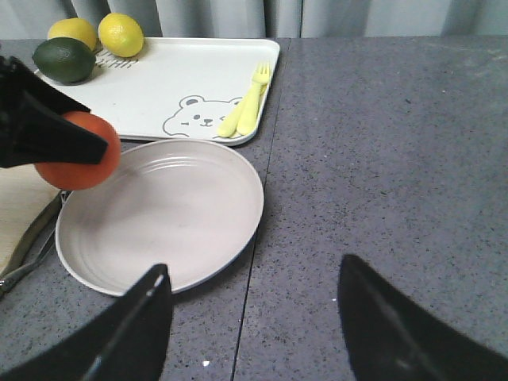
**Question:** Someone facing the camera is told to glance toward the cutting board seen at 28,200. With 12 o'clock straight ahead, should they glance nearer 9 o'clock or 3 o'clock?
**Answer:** 3 o'clock.

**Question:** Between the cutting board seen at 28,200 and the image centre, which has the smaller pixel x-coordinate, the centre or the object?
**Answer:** The object.

